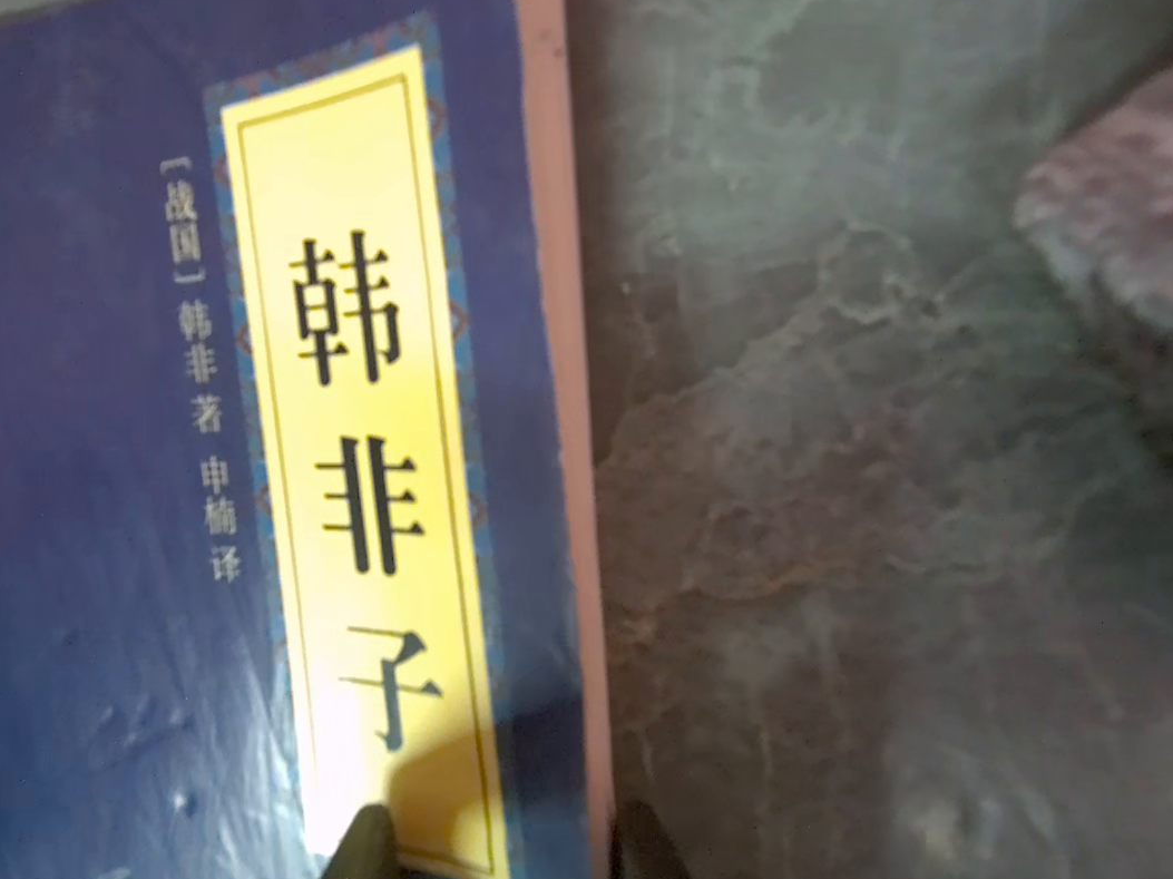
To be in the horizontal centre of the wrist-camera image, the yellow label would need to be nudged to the right.
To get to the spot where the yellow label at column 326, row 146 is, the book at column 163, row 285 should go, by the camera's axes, 25 millimetres right, 13 millimetres up and 12 millimetres back.
